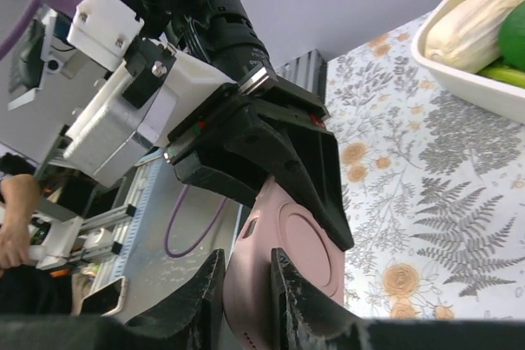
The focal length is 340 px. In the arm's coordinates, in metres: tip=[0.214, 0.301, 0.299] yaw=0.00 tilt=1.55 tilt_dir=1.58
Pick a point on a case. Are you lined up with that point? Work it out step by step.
Case: pixel (249, 300)
Spot straight below the gripper: (246, 256)
Gap right in the image ≈ 0.002 m
Gap up in the image ≈ -0.021 m
Image right, in the arm's axes = (cos(yaw), sin(yaw)) = (cos(0.00), sin(0.00)) = (1.000, 0.000)
Image up, in the arm's axes = (-sin(yaw), cos(yaw)) = (0.000, 1.000)
Move = gap right · image right + gap up · image up = 0.002 · (1.000, 0.000) + (-0.021) · (0.000, 1.000) = (0.002, -0.021) m
Target = tip + move = (0.214, 0.301) + (0.002, -0.021) = (0.216, 0.280) m
Length of the move = √(0.002² + (-0.021)²) = 0.021 m
Lined up (within 0.02 m)? 0.021 ≥ 0.02, so no
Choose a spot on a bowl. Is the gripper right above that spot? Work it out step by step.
Bowl: pixel (464, 70)
Spot straight below the gripper: (246, 256)
Gap right in the image ≈ 0.164 m
Gap up in the image ≈ 0.302 m
Image right, in the arm's axes = (cos(yaw), sin(yaw)) = (cos(0.00), sin(0.00)) = (1.000, 0.000)
Image up, in the arm's axes = (-sin(yaw), cos(yaw)) = (0.000, 1.000)
Move = gap right · image right + gap up · image up = 0.164 · (1.000, 0.000) + 0.302 · (0.000, 1.000) = (0.164, 0.302) m
Target = tip + move = (0.214, 0.301) + (0.164, 0.302) = (0.378, 0.603) m
Length of the move = √(0.164² + 0.302²) = 0.344 m
Lined up (within 0.02 m)? 0.344 ≥ 0.02, so no
